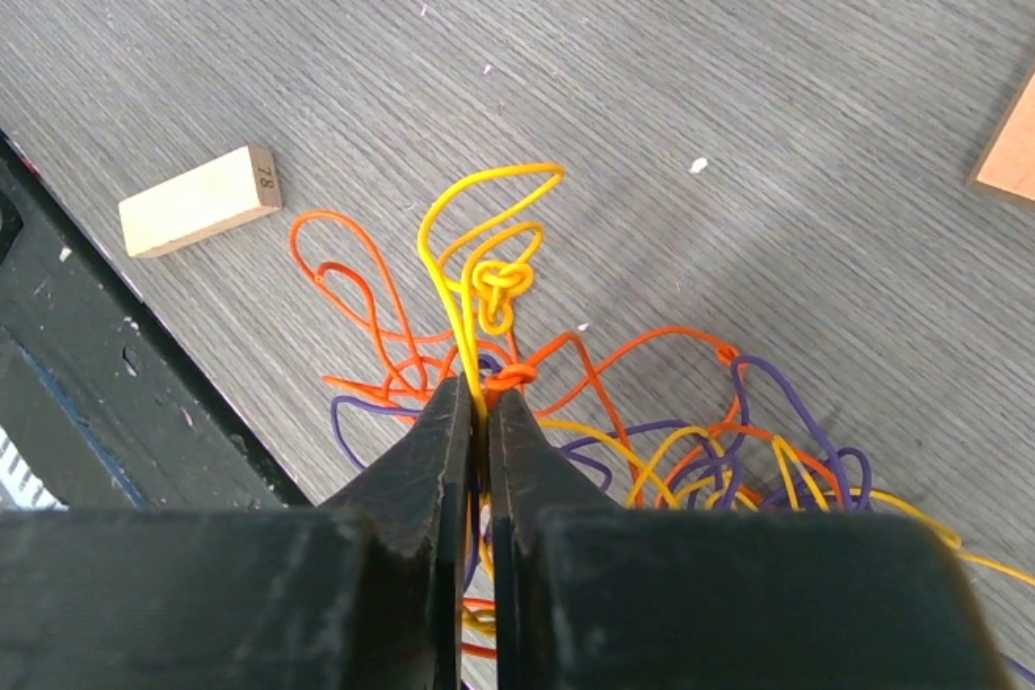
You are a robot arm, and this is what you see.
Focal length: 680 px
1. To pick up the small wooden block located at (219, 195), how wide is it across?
0.027 m
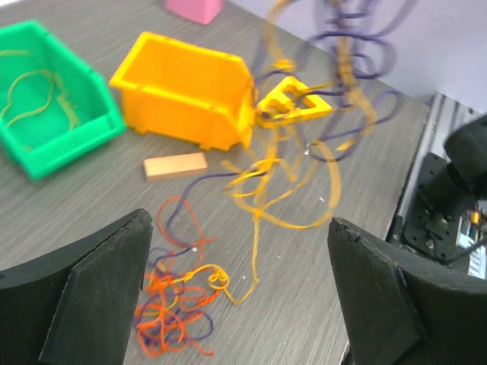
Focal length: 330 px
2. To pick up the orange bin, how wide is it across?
0.131 m
